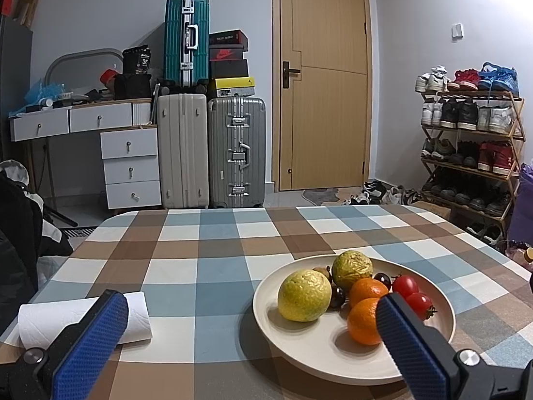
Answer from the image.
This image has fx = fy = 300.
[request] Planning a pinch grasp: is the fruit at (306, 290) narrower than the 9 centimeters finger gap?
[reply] Yes.
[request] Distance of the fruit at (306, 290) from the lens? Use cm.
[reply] Around 25.2 centimeters.
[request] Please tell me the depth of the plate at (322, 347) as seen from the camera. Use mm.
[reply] Around 234 millimeters.
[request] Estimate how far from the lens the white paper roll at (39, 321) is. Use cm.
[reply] Around 19.2 centimeters.
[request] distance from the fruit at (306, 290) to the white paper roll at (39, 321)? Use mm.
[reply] Around 236 millimeters.
